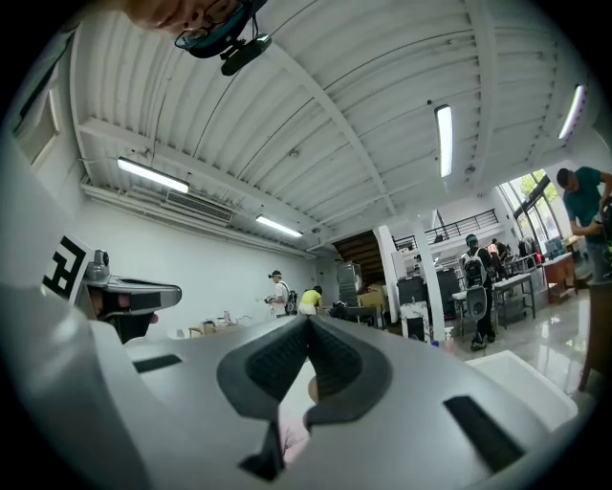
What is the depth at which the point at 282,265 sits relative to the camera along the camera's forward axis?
4.40 metres

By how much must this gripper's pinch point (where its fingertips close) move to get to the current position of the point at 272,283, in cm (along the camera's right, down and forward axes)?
(-106.6, 104.2, 381.5)

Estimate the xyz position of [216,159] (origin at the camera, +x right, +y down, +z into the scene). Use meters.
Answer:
(-1.315, -1.207, 1.643)

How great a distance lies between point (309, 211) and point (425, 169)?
2394mm

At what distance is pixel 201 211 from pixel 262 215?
120.9cm

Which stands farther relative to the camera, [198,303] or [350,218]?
[350,218]

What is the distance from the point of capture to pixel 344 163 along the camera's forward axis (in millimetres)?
1928

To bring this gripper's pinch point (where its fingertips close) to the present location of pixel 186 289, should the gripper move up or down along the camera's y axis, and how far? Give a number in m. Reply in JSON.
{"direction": "down", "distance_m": 0.837}

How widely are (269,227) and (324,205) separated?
155.1cm

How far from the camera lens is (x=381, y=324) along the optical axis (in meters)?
2.59

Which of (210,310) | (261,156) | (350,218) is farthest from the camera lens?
(350,218)

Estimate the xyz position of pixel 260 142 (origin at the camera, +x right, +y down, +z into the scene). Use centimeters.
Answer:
(-61.9, -128.9, 152.7)

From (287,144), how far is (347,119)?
794 mm

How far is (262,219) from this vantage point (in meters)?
2.58

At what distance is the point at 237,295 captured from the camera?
3096 mm

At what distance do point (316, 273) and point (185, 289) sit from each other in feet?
13.81

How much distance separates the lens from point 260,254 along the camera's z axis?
3903 millimetres

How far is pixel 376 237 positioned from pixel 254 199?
10.772ft

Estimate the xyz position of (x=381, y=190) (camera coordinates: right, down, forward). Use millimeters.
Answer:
(1222, -932, 2249)

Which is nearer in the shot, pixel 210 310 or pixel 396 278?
pixel 210 310

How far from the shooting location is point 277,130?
1.42 metres

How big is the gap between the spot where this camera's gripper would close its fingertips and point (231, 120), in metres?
2.02

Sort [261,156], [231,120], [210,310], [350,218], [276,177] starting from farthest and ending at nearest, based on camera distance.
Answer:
[350,218], [210,310], [276,177], [261,156], [231,120]

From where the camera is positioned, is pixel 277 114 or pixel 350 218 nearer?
pixel 277 114

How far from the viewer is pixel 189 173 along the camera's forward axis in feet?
5.72

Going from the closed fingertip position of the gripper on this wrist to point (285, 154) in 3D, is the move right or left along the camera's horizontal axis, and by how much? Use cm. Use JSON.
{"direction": "left", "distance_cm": 32.5}

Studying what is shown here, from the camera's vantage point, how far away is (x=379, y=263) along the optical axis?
14.036ft
